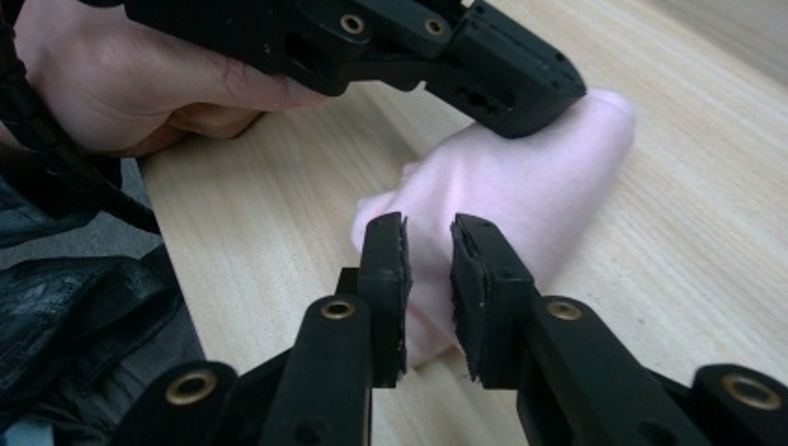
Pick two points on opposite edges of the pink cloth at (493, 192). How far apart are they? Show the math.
Actual span ≈ 5.2 cm
Edge pixels: (457, 135), (549, 281)
Span in pixels = √((549 - 457)² + (281 - 135)²) = 173 px
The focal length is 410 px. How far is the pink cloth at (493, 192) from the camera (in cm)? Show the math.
Depth = focal length × actual span / span in pixels = 410 × 5.2 / 173 = 12.3 cm
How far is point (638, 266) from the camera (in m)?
0.125
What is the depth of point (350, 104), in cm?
16.5
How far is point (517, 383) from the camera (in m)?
0.073
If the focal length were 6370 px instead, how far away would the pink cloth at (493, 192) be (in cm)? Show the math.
Depth = focal length × actual span / span in pixels = 6370 × 5.2 / 173 = 191.5 cm
